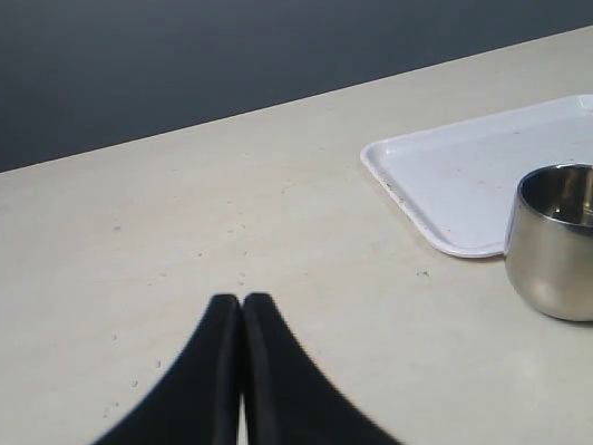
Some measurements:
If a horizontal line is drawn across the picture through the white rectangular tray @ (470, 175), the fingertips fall below it.
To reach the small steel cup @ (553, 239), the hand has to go right.
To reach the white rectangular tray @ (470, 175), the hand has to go right.
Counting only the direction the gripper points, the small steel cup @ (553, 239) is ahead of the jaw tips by 19.3 cm.
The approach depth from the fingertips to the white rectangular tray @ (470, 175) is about 37.7 cm.
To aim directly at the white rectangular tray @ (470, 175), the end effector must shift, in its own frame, down.
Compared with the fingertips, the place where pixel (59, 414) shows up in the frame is lower.
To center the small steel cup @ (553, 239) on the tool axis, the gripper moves 18.5 cm right and 6.9 cm down.
